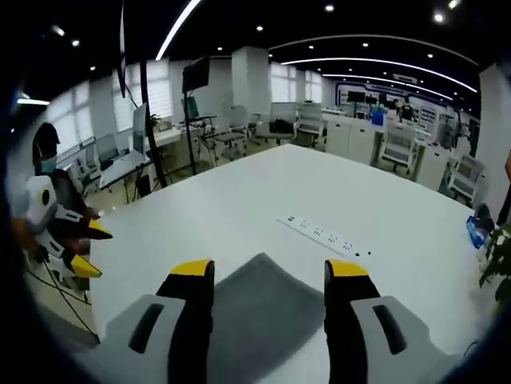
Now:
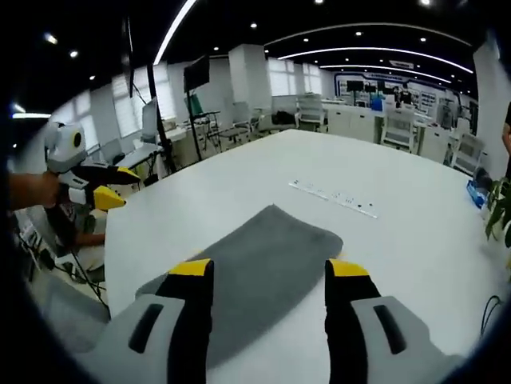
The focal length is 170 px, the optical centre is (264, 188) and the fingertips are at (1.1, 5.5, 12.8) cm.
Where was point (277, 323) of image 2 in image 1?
[270, 375]
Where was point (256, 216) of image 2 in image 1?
[246, 265]
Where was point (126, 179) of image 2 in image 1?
[98, 235]
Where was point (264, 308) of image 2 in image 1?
[258, 360]
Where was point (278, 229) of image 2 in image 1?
[266, 283]
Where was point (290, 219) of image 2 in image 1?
[281, 273]
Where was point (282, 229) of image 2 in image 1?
[271, 284]
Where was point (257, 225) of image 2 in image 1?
[247, 276]
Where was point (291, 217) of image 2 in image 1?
[282, 270]
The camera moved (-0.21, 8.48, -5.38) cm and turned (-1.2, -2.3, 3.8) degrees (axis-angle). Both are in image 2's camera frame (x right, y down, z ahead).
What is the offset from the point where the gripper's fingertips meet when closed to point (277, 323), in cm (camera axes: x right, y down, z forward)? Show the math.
In image 1: (270, 375)
Lens distortion: too large to triangulate
Estimated depth ≈ 17.9 cm
Right of the camera ≈ 1.8 cm
Down from the camera ≈ 18.7 cm
Offset = (right, down, depth) - fingertips = (1.8, 18.7, 17.9) - (1.1, 5.5, 12.8) = (0.7, 13.2, 5.1) cm
Between the fingers? no
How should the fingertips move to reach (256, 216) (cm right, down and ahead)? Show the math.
In image 1: (246, 265)
Lens distortion: too large to triangulate
Estimated depth ≈ 37.6 cm
Right of the camera ≈ -1.6 cm
Down from the camera ≈ 6.3 cm
Offset = (right, down, depth) - fingertips = (-1.6, 6.3, 37.6) - (1.1, 5.5, 12.8) = (-2.7, 0.8, 24.8) cm
Between the fingers? no
